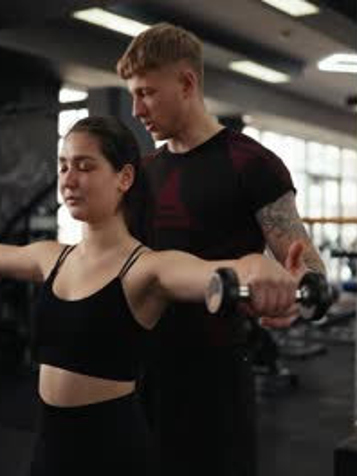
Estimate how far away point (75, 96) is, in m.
8.062
